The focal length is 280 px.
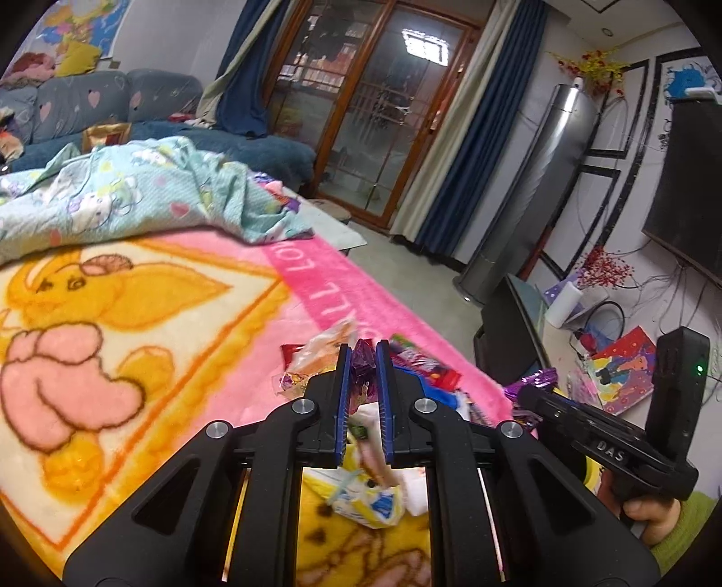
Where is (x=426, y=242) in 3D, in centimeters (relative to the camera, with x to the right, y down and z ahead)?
(52.0, -35.6, 215.4)

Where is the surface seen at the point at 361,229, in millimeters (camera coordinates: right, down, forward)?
(3, -478, 2268)

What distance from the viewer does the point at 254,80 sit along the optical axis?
1.850 meters

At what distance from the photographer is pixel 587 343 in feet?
2.771

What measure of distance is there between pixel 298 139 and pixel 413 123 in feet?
3.508

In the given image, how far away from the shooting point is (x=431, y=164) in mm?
1868

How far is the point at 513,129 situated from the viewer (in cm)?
165.7

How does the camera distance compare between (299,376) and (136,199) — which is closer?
(299,376)

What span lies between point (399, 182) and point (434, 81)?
3.286ft

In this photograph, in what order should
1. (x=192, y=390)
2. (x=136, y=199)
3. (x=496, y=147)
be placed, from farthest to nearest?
(x=496, y=147) > (x=136, y=199) > (x=192, y=390)

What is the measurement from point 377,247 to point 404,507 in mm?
1985

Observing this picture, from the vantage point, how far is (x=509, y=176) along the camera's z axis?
183.4cm

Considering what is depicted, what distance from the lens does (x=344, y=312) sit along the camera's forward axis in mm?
356

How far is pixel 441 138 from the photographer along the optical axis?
1749 mm

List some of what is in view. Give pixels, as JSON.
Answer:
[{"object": "purple wrapper", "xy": [363, 361]}]

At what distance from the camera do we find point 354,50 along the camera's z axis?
5.984 ft

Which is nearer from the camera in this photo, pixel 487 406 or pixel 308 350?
pixel 308 350

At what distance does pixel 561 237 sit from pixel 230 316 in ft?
6.595
